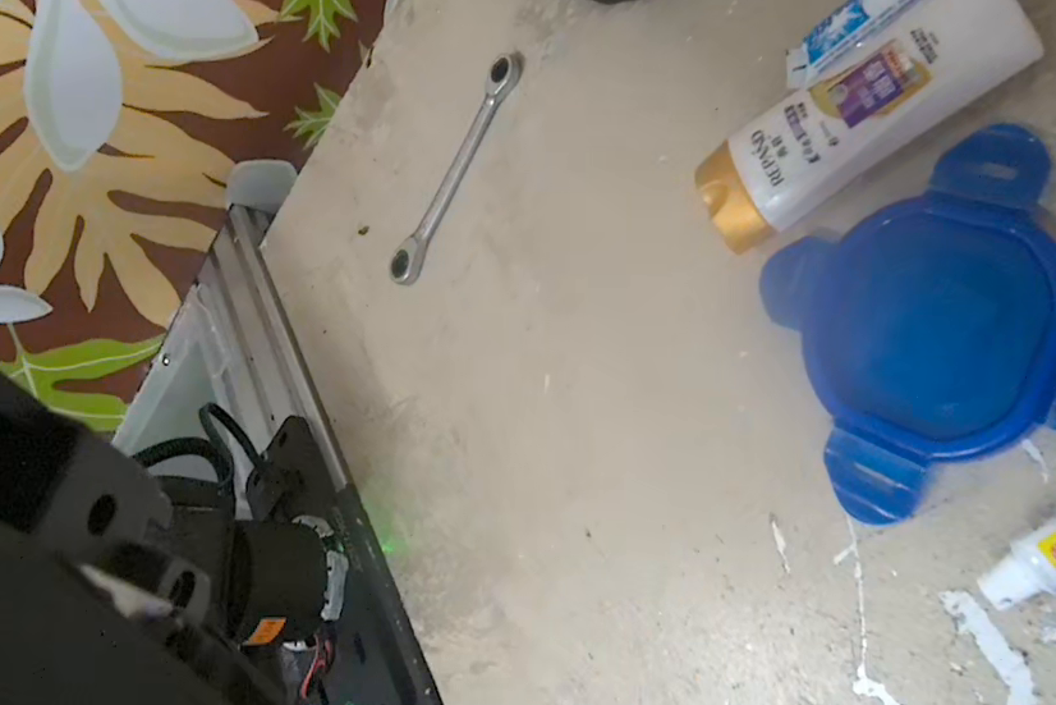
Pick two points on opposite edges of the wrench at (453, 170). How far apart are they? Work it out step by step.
Physical size ≈ 14.0 cm
Edge pixels: (397, 283), (513, 53)
Apparent size = √((513 − 397)² + (283 − 53)²) = 258 px
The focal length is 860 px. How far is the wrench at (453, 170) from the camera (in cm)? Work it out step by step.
Distance from the camera = focal length × physical size ÷ apparent size = 860 × 14.0 ÷ 258 = 46.7 cm
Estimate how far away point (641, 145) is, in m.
0.405
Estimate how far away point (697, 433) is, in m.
0.356
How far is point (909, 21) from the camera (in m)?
0.297
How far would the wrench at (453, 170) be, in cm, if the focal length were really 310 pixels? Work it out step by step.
Distance from the camera = focal length × physical size ÷ apparent size = 310 × 14.0 ÷ 258 = 16.8 cm
